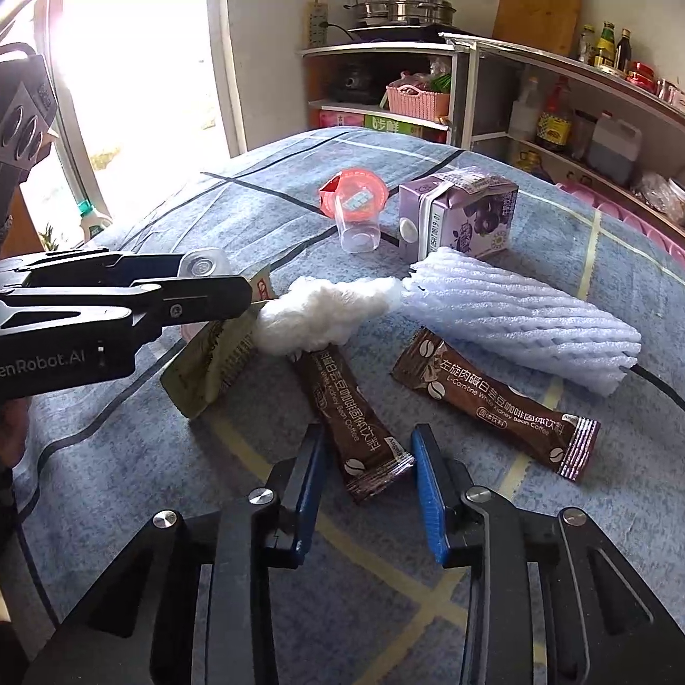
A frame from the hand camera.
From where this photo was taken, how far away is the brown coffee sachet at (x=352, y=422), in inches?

4.8 in

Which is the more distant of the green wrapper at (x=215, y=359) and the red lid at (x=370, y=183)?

the red lid

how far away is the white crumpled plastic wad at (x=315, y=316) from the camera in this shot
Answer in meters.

0.129 m

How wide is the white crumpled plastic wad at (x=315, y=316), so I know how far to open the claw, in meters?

0.028 m

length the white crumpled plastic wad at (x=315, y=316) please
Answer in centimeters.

6.4 cm

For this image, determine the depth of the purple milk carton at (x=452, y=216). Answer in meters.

0.151 m

